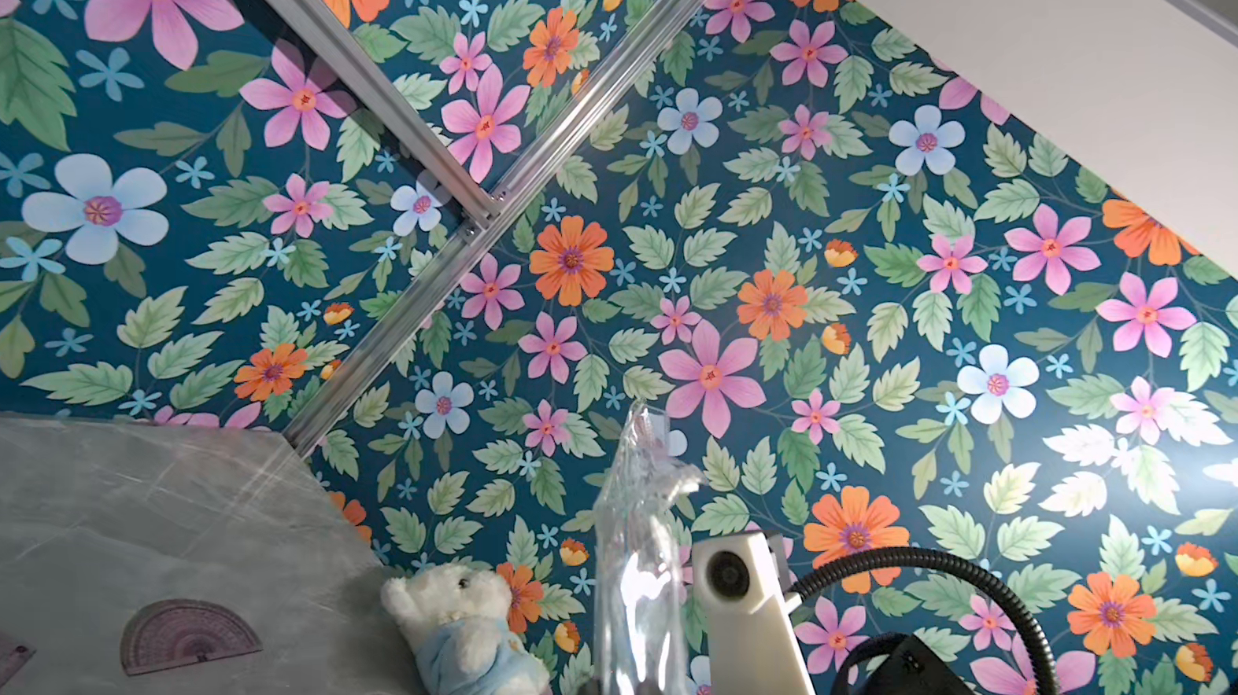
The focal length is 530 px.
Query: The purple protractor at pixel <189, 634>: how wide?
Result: 0.053 m
